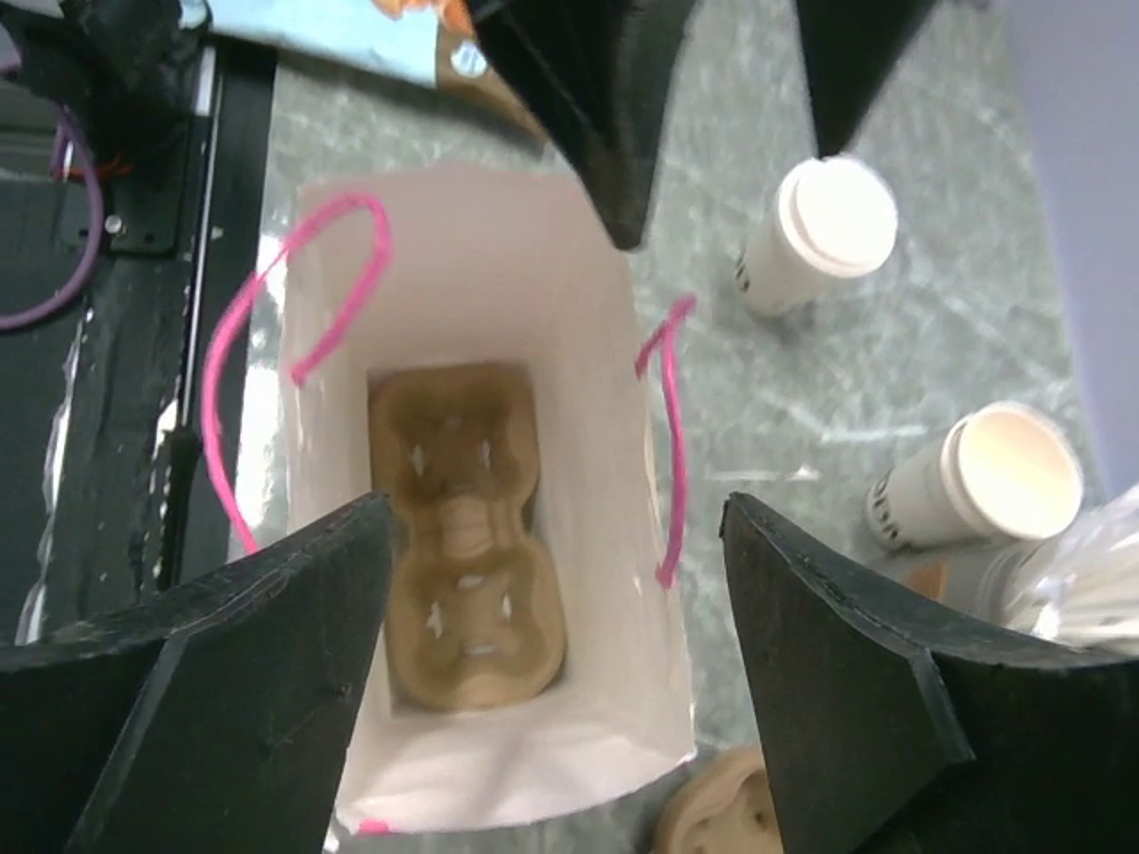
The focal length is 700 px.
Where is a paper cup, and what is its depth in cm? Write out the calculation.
Location: (828, 232)
Endpoints: (737, 268), (889, 192)
Apparent size = sqrt((889 - 737)^2 + (268 - 192)^2) = 170 px
Real size ≈ 11.9 cm
Distance from the camera = focal length * real size / apparent size = 700 * 11.9 / 170 = 49.0 cm
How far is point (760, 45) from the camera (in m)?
0.651
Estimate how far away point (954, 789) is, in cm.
6.0
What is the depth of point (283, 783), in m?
0.095
